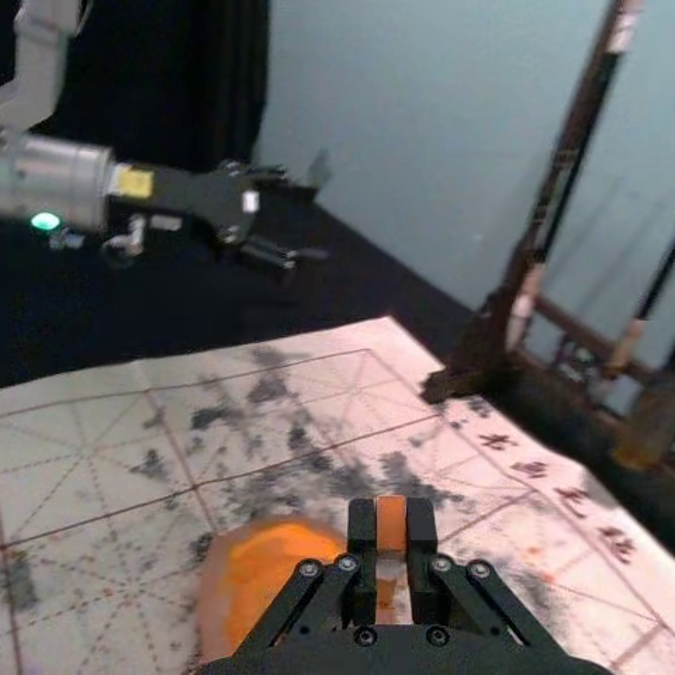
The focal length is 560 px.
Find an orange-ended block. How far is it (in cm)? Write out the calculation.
Position in the image: (390, 505)
Edge pixels: (391, 495), (391, 551)
Span in the image = 551 - 495 = 56 px
Physical span ≈ 1.5 cm
Distance = focal length · physical span / span in the image = 560 · 1.5 / 56 = 15.0 cm
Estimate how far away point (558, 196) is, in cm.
35.2
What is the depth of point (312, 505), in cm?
33.5
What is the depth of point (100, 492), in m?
0.313
